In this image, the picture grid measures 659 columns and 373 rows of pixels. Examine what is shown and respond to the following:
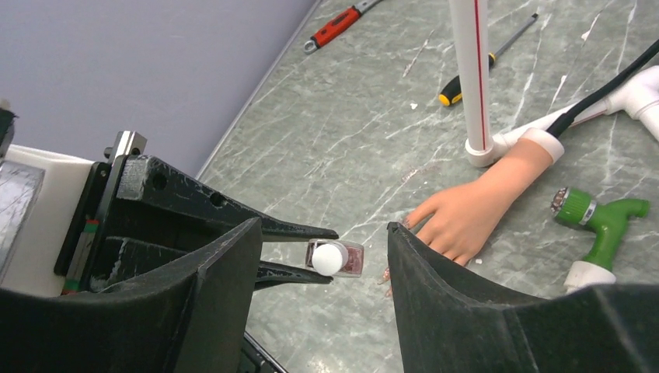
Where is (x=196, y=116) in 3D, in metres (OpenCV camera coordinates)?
(-0.282, -0.139, 0.680)

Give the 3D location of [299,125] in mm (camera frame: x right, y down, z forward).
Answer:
(-67, -110, 624)

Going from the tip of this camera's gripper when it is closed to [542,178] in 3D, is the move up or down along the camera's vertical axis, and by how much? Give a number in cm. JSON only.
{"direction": "up", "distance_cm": 2.7}

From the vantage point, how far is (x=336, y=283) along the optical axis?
47.8cm

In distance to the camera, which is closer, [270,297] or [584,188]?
[584,188]

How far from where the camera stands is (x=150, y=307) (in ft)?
0.205

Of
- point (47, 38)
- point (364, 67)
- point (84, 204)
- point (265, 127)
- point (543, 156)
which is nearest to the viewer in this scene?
point (84, 204)

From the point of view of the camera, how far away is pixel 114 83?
0.547 m

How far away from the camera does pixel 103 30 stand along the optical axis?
1.673 ft

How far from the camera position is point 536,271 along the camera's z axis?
0.387 meters

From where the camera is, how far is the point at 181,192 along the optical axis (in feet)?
0.524

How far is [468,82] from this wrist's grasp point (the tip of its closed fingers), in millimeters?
234

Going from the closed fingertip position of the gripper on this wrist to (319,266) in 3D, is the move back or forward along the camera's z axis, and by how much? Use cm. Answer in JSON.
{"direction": "forward", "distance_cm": 4.4}

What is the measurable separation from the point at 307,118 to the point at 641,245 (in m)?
0.500

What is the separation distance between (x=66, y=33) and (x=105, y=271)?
516mm

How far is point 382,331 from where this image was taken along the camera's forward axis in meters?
0.429

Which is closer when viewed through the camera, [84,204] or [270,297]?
[84,204]

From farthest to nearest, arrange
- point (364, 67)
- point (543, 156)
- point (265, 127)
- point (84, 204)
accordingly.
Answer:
point (265, 127)
point (364, 67)
point (543, 156)
point (84, 204)

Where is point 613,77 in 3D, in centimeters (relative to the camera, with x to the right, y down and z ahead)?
(36.4, -14.1, 43.6)

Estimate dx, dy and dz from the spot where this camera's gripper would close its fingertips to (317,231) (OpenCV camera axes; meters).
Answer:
(-0.005, 0.010, 0.057)

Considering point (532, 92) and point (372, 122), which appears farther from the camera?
point (372, 122)

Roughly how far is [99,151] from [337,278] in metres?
0.454

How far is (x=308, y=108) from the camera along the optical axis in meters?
0.632

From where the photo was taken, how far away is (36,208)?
125 mm

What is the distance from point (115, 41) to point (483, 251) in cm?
62.4

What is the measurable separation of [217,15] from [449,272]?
2.293 ft

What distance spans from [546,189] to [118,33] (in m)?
0.661
